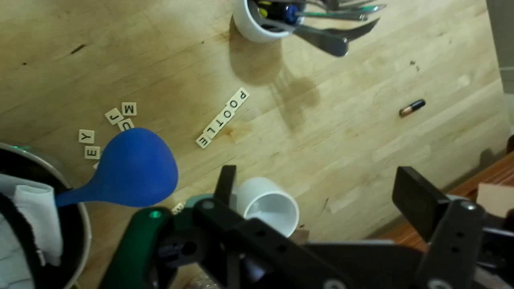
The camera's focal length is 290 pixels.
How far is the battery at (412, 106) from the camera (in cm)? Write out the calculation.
True size ~ 5.7 cm
Endpoints: (399, 114), (425, 100)
Size in the image = sqrt((425 - 399)**2 + (114 - 100)**2) = 30 px
Depth = focal length * true size / size in the image = 290 * 5.7 / 30 = 55.1 cm
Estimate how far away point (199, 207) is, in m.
0.112
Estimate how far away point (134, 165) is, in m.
0.289
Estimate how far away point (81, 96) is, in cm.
40.4
